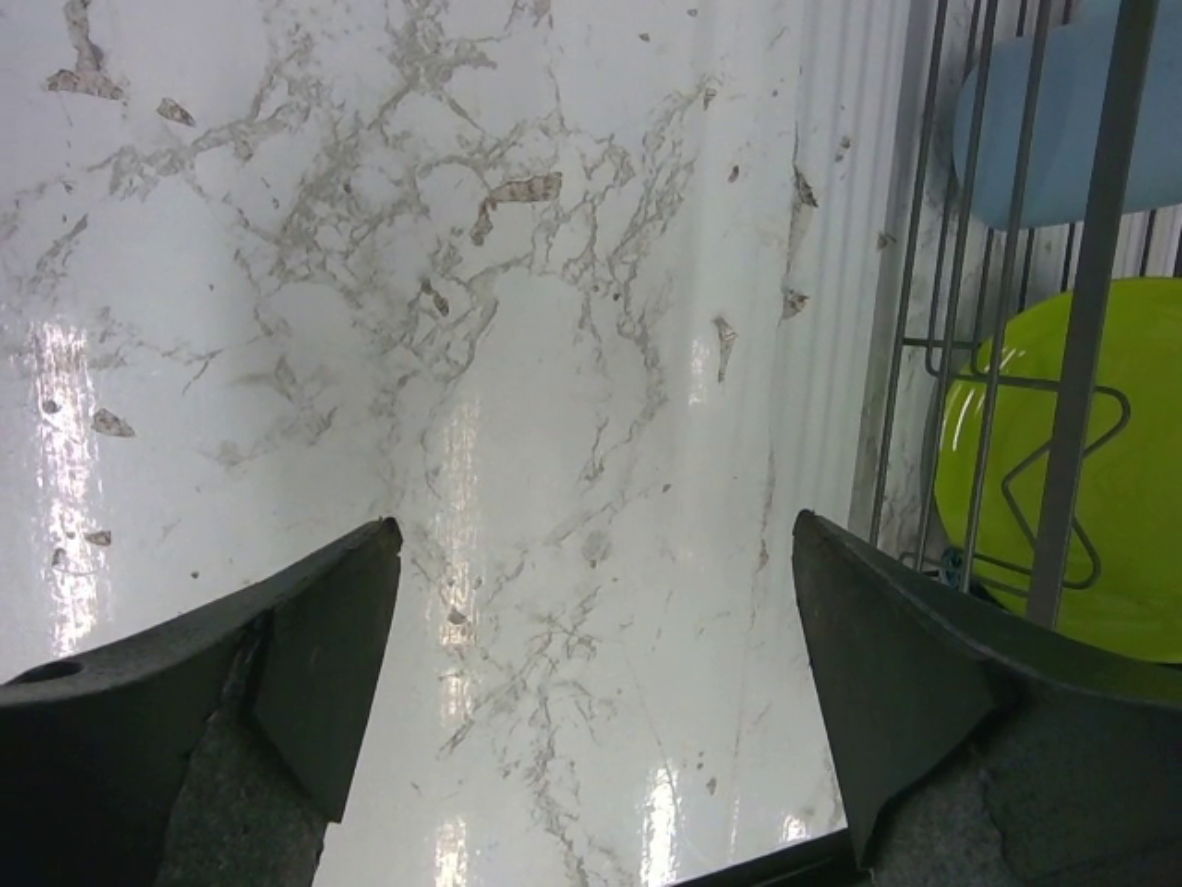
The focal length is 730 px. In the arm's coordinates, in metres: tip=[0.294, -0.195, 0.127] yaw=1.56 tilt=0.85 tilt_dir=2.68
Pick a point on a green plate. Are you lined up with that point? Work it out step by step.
Green plate: pixel (1127, 614)
Going straight down, the gripper lands at: (448, 461)
Error right in the picture ≈ 0.242 m
Error up in the picture ≈ -0.066 m
Picture right, in the arm's axes = (cos(yaw), sin(yaw)) = (cos(1.56), sin(1.56)) = (0.011, 1.000)
Picture up, in the arm's axes = (-sin(yaw), cos(yaw)) = (-1.000, 0.011)
Move = error right × picture right + error up × picture up = 0.242 × (0.011, 1.000) + (-0.066) × (-1.000, 0.011) = (0.069, 0.241) m
New position = tip + move = (0.294, -0.195) + (0.069, 0.241) = (0.363, 0.046) m
Length of the move = √(0.069² + 0.241²) = 0.251 m
Lined up (within 0.02 m)? 0.251 ≥ 0.02, so no
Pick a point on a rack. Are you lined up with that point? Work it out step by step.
Rack: pixel (957, 296)
Going straight down, the gripper lands at: (448, 461)
Error right in the picture ≈ 0.224 m
Error up in the picture ≈ 0.060 m
Picture right, in the arm's axes = (cos(yaw), sin(yaw)) = (cos(1.56), sin(1.56)) = (0.011, 1.000)
Picture up, in the arm's axes = (-sin(yaw), cos(yaw)) = (-1.000, 0.011)
Move = error right × picture right + error up × picture up = 0.224 × (0.011, 1.000) + 0.060 × (-1.000, 0.011) = (-0.058, 0.225) m
New position = tip + move = (0.294, -0.195) + (-0.058, 0.225) = (0.236, 0.030) m
Length of the move = √((-0.058)² + 0.225²) = 0.232 m
Lined up (within 0.02 m)? 0.232 ≥ 0.02, so no
